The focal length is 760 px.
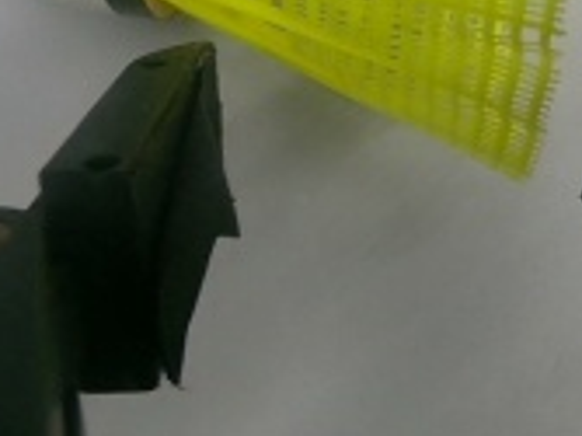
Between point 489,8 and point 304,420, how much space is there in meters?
0.099

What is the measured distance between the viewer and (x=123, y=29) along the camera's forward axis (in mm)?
129

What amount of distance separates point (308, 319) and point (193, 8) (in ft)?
0.225

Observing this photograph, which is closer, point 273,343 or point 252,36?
point 252,36

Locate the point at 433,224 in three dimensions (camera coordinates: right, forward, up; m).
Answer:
(0.028, 0.145, -0.001)

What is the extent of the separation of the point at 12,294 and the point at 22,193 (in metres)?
0.073

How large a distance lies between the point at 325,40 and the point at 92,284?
42mm

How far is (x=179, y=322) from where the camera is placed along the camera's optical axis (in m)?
0.089

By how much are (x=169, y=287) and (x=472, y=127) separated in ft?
0.137

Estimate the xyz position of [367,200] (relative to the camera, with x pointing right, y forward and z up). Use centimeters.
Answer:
(1.5, 14.3, 0.3)

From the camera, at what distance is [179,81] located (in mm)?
97

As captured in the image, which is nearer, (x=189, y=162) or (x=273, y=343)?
(x=189, y=162)

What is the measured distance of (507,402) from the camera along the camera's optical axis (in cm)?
16.0

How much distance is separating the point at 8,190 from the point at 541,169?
98mm

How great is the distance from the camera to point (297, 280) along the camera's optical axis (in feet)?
0.482

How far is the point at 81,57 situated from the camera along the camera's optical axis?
0.130m

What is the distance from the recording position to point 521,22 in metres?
0.086

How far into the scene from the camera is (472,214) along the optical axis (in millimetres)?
145

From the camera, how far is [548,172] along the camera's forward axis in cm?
14.3

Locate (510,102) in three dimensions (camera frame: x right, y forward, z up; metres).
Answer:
(0.027, 0.090, 0.014)
